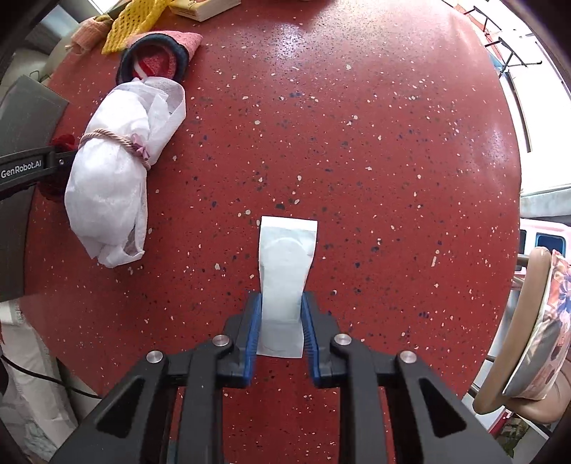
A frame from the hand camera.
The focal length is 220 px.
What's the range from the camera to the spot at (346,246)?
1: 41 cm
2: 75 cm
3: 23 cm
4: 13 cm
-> 4
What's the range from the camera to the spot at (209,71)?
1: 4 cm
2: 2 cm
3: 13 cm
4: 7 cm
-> 3
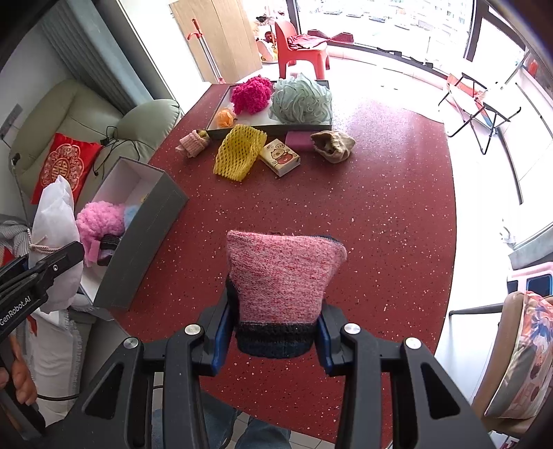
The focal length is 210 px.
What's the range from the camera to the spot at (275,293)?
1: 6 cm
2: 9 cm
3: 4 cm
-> 2
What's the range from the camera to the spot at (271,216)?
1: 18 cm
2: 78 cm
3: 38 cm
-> 3
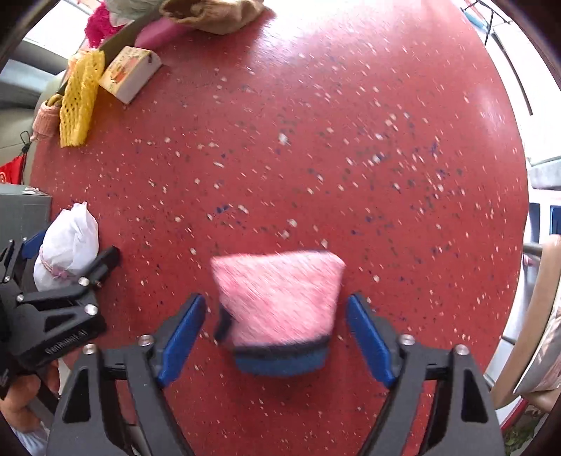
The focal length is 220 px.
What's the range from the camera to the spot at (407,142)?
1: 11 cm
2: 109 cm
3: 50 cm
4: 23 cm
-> 1
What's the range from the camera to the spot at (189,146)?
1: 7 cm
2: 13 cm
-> 2
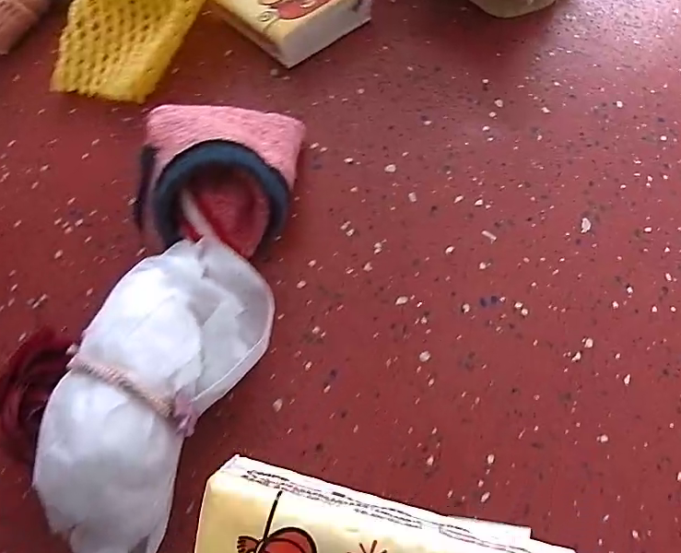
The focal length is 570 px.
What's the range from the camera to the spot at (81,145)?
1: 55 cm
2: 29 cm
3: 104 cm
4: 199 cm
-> 2
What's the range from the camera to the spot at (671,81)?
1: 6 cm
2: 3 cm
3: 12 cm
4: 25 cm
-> 4
